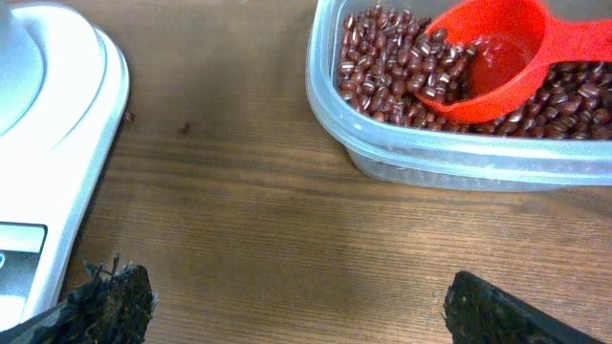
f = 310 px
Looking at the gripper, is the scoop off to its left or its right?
Right.
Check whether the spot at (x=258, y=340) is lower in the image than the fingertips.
Yes.
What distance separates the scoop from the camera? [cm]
12.8 cm.
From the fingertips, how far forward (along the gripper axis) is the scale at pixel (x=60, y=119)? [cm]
11.0 cm.
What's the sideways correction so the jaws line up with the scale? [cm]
14.8 cm to the left.
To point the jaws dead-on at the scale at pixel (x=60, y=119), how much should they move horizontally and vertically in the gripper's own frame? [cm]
14.8 cm to the left, 2.2 cm up.
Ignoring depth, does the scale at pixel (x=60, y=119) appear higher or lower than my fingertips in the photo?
Higher.
